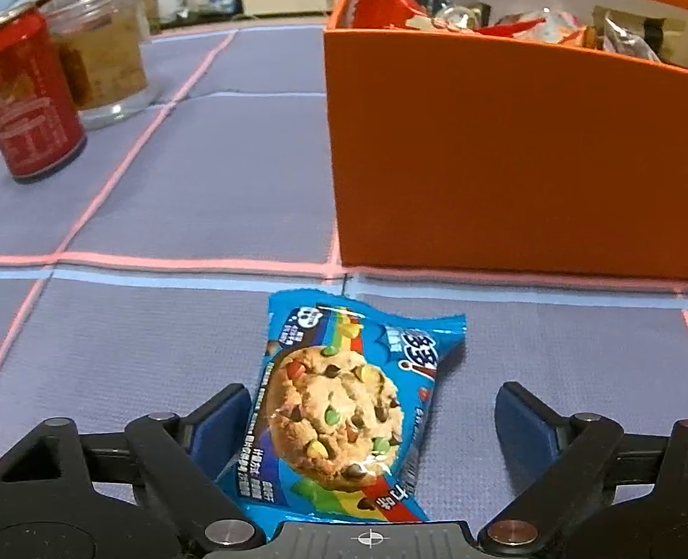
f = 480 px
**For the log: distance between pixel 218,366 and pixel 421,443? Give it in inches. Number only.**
3.1

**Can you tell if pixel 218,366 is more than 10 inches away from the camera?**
no

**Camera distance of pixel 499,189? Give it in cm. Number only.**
16.4

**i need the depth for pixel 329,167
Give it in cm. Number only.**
25.6

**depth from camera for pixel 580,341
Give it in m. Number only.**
0.171

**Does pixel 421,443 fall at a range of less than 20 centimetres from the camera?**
yes

